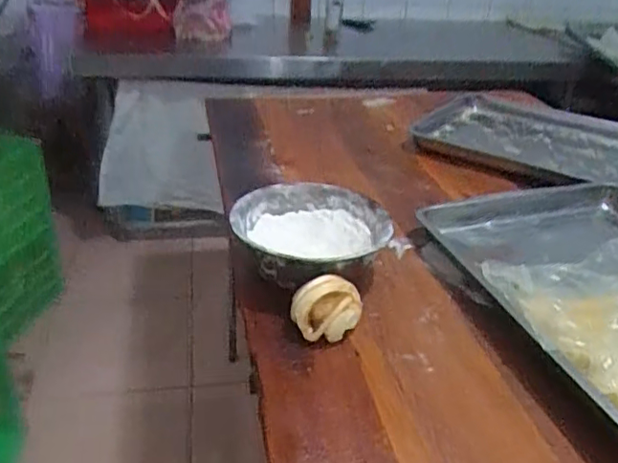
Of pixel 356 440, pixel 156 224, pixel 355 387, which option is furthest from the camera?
pixel 156 224

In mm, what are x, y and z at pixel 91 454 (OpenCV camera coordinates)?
(-518, 532, 1390)

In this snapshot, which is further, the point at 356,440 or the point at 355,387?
the point at 355,387

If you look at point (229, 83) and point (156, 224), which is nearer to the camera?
point (229, 83)

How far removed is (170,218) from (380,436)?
1.850 metres

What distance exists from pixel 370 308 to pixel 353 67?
4.890ft

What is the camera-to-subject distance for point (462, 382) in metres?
0.666

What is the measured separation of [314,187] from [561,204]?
45.0cm

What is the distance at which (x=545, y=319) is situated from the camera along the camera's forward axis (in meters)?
0.705

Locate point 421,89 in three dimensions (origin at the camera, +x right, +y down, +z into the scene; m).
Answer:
(0.376, -0.475, 1.951)

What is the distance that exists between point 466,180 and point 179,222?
4.558 feet

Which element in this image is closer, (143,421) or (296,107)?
(143,421)

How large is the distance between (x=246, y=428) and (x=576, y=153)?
99.7 cm

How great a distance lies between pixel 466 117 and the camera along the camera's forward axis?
4.938 feet

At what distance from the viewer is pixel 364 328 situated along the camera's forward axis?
746 millimetres

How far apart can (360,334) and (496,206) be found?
414 mm

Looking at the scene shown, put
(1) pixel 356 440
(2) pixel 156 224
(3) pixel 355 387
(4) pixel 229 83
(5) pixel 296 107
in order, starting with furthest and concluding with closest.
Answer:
(2) pixel 156 224 → (4) pixel 229 83 → (5) pixel 296 107 → (3) pixel 355 387 → (1) pixel 356 440

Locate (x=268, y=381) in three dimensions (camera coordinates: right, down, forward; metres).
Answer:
(-0.046, 0.169, 0.659)

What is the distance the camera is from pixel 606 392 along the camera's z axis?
1.995 ft

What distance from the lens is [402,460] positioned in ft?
1.867

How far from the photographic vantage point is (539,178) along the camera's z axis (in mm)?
1138

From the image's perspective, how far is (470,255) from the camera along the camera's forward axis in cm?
102.9

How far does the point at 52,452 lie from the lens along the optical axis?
1.374 m
